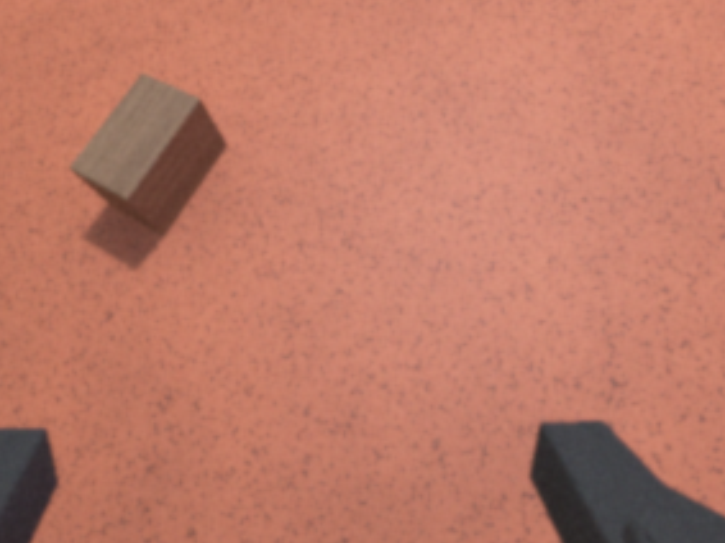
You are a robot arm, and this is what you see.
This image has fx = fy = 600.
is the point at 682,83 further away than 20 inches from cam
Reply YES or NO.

NO

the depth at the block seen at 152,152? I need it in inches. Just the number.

7.7

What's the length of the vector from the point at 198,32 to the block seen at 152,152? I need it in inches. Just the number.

3.4

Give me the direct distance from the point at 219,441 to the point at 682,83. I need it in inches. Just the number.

8.0

